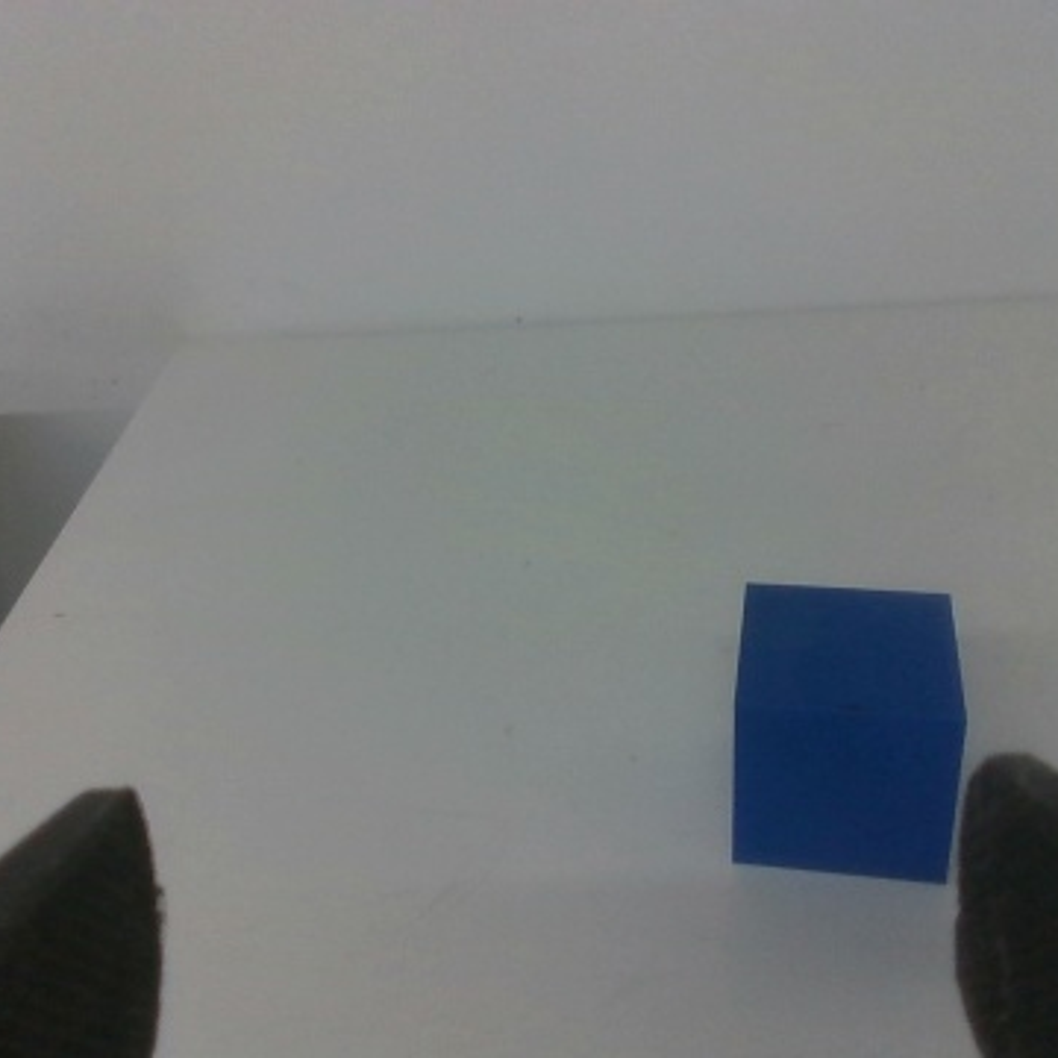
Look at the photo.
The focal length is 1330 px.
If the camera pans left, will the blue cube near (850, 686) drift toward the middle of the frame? no
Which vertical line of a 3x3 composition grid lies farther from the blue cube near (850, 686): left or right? left
